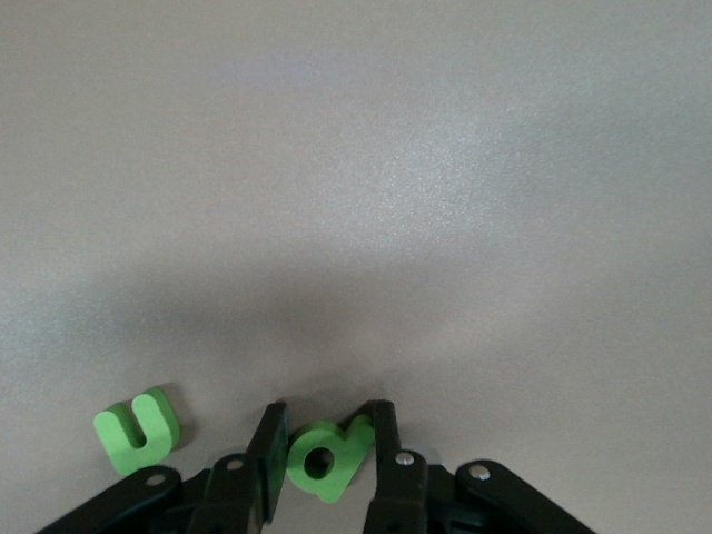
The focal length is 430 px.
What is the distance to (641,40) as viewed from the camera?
0.501ft

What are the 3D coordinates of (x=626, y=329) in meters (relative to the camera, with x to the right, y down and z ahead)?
(0.100, 0.023, 0.160)

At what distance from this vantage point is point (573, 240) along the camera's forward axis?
0.514 feet

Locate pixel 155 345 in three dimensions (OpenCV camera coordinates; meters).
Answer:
(-0.073, 0.028, 0.154)

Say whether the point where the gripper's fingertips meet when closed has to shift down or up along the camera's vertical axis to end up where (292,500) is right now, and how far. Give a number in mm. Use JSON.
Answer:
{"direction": "down", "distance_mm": 26}

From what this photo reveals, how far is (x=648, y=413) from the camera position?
162mm

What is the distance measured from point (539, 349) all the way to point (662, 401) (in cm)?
5.2

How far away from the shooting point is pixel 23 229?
0.493 ft

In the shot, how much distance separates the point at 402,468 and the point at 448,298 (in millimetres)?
64

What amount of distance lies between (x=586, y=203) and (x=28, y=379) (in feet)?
0.695

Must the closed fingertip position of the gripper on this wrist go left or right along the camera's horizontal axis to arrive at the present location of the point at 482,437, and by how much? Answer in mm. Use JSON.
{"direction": "right", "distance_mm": 57}

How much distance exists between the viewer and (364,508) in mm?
160

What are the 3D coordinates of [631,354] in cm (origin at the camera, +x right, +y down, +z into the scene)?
(10.2, 3.2, 16.0)

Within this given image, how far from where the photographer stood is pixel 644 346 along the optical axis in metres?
0.160

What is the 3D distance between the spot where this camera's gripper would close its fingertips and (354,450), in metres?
0.018

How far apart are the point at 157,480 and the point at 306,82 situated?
0.427ft

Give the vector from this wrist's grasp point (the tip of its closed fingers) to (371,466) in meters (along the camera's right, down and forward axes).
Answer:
(0.016, 0.014, -0.004)

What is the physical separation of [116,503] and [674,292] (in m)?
0.190

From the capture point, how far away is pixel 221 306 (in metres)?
0.154

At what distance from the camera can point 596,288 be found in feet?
0.519

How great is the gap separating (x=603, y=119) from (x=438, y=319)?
0.307ft

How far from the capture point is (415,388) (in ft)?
0.520
